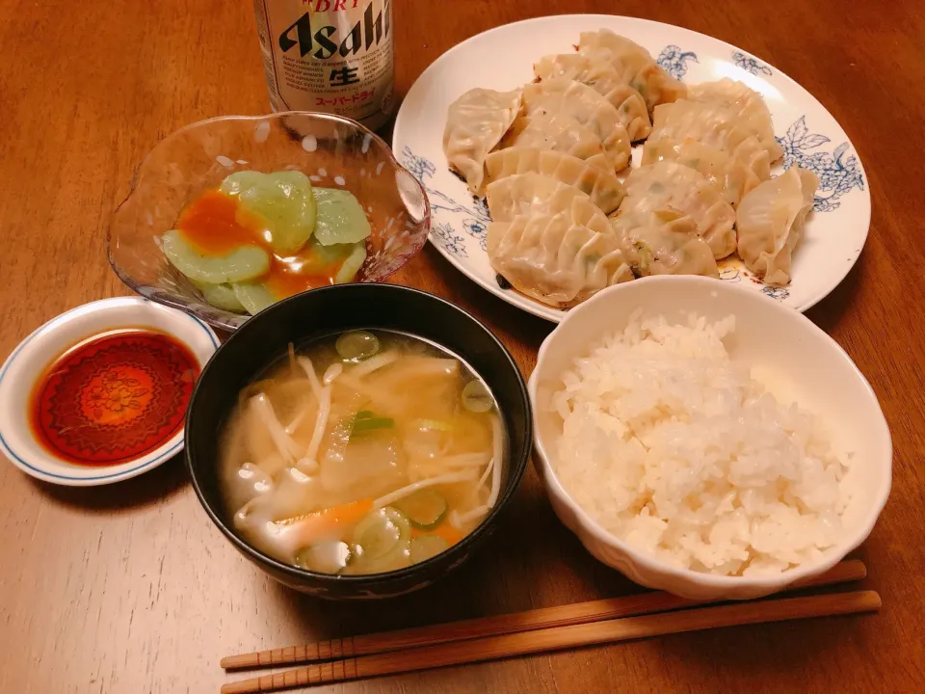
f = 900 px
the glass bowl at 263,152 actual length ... 13.3 centimetres
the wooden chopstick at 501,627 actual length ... 22.3 centimetres
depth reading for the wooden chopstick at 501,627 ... 31.0 centimetres
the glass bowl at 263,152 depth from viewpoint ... 41.1 centimetres
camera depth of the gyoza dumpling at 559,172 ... 44.5 centimetres
